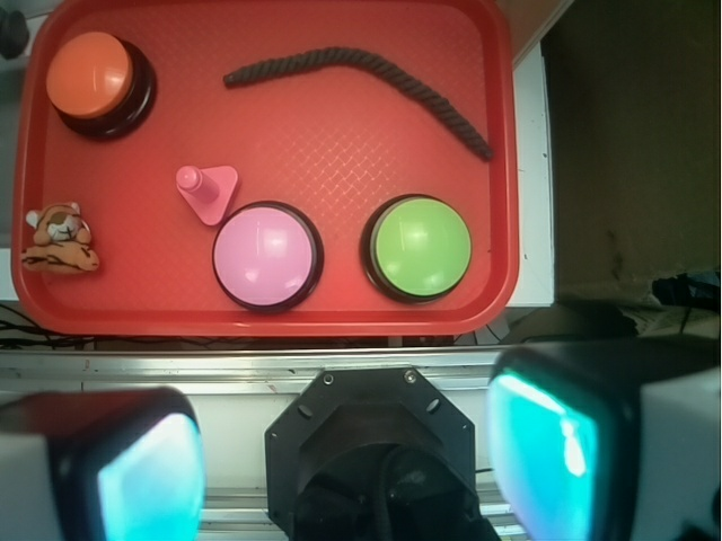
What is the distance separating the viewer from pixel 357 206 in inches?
11.44

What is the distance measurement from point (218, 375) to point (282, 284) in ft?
0.287

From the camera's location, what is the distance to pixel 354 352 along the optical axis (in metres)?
0.282

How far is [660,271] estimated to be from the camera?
0.255m

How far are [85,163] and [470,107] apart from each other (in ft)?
1.036

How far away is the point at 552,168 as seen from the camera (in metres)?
0.303

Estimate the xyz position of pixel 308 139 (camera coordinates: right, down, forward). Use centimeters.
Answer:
(-2.7, -10.8, 29.1)

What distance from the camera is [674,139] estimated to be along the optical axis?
0.229 meters

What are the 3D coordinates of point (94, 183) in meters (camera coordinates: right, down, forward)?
(-0.199, -0.074, 0.287)

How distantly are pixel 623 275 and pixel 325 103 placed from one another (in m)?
0.278

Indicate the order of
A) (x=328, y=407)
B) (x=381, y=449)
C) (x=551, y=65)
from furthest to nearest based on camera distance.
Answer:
(x=551, y=65) > (x=328, y=407) > (x=381, y=449)

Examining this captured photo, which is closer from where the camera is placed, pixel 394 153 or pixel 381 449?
pixel 381 449

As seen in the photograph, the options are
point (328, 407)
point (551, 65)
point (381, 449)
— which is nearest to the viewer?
point (381, 449)

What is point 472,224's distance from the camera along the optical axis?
292mm

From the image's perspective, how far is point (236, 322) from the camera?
275mm

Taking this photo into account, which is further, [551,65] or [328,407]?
[551,65]

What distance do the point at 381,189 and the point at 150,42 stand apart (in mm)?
228

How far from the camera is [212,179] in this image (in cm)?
26.8

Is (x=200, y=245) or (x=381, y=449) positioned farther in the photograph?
(x=200, y=245)

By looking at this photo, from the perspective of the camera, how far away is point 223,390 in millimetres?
274

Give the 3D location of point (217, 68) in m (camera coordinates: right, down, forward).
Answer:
(-0.101, -0.168, 0.291)

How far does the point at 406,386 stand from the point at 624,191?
0.228m

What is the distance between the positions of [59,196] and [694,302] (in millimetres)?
530
